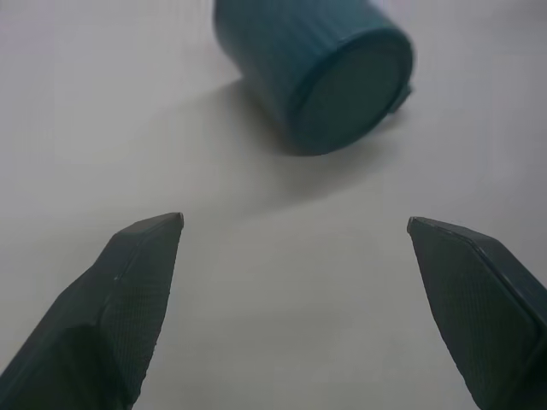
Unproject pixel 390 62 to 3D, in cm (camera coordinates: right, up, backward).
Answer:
(5.2, 6.4, -14.9)

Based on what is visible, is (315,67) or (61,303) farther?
(315,67)

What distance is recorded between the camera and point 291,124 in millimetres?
151

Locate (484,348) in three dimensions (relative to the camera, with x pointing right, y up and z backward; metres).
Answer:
(0.042, -0.028, -0.066)

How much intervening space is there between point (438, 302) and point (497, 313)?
2.0 centimetres

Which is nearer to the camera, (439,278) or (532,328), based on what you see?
(532,328)

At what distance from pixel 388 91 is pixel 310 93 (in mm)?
48

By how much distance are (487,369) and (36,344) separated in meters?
0.081

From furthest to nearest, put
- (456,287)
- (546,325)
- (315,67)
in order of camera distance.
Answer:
(315,67)
(456,287)
(546,325)

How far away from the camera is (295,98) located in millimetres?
141

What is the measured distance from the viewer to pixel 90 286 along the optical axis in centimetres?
6.1

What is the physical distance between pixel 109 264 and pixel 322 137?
0.124m

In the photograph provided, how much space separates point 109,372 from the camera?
0.060 m

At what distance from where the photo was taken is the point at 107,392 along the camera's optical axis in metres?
0.061

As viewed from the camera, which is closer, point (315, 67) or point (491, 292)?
point (491, 292)

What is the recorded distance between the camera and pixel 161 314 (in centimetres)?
8.0

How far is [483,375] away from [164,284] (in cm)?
7.2

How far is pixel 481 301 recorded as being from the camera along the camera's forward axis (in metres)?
0.067

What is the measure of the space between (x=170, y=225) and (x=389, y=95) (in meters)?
0.129

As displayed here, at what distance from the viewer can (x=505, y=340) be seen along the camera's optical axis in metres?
0.060

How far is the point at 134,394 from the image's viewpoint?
0.218 ft

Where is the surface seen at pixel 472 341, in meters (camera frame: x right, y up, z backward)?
(0.041, -0.028, -0.069)

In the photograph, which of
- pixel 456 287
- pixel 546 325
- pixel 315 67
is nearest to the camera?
pixel 546 325
